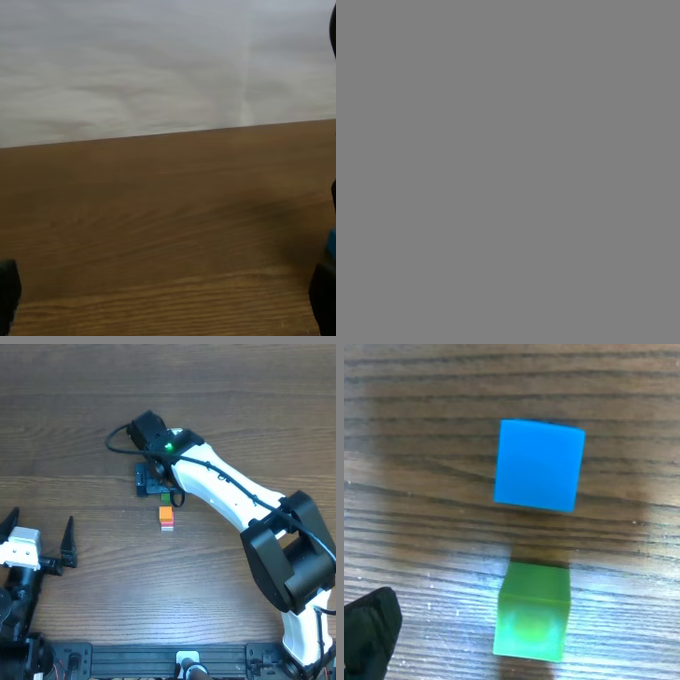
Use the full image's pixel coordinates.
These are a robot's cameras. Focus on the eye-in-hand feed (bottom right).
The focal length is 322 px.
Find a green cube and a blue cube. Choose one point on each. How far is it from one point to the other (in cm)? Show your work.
Green cube: pixel (532, 611), depth ≈ 11.4 cm
Blue cube: pixel (540, 464), depth ≈ 10.1 cm
Offset across the image ≈ 5.0 cm
Depth offset = 11.4 − 10.1 = 1.3 cm
Total distance = √(offset across the image² + depth offset²) = √(5.0² + 1.3²) = 5.2 cm
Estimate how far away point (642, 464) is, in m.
0.125
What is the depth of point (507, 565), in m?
0.137
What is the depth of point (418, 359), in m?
0.119
